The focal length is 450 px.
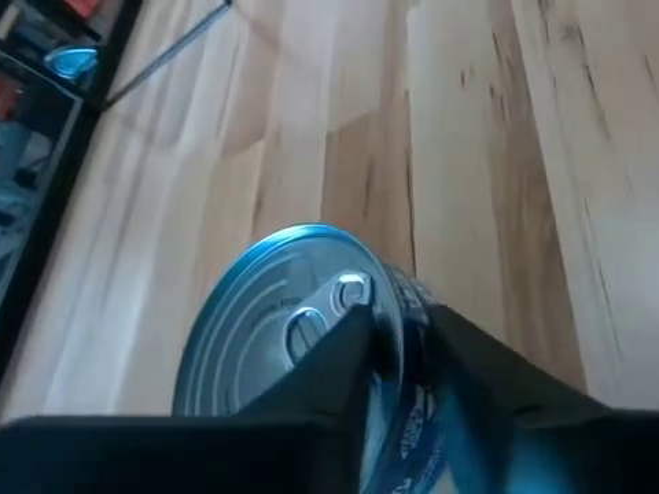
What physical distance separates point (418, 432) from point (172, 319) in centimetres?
12.2

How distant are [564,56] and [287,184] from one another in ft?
0.306

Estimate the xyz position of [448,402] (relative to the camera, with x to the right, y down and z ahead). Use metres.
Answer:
(0.023, 0.030, 0.084)

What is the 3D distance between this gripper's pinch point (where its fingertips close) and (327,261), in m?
0.026

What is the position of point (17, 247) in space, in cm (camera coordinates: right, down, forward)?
(-23.4, 0.1, 35.0)

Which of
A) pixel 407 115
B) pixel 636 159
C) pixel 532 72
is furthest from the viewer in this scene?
pixel 407 115

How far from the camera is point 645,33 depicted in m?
0.092

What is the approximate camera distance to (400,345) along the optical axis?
0.090 meters

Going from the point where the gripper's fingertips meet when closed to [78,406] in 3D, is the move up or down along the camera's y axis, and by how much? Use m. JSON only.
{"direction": "down", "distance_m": 0.053}

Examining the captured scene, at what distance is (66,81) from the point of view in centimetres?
40.5

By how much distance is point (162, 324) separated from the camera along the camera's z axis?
184 millimetres

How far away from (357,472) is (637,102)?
0.304 ft

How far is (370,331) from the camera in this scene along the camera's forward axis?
3.54 inches

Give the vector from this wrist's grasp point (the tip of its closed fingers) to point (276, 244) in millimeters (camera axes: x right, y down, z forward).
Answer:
(-33, -21, 17)

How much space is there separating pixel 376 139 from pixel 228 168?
76 mm

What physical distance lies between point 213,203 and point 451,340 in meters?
0.130

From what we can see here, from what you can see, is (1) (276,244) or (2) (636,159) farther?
(1) (276,244)

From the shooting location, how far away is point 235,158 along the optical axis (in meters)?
0.187

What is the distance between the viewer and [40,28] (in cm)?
45.0

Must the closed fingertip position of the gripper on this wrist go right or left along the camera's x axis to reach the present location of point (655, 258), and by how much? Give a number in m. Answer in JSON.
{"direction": "right", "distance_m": 0.041}

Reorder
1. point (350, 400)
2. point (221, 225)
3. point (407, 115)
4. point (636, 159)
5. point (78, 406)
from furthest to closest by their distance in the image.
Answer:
point (78, 406) > point (221, 225) > point (407, 115) > point (636, 159) > point (350, 400)

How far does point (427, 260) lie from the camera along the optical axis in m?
0.112

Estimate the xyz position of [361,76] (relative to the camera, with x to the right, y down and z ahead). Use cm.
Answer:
(1.1, -5.8, 15.0)

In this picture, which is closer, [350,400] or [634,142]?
[350,400]

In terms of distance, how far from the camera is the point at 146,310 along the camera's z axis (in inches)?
7.73

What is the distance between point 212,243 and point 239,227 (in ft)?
0.054

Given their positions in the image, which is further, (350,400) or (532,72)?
(532,72)
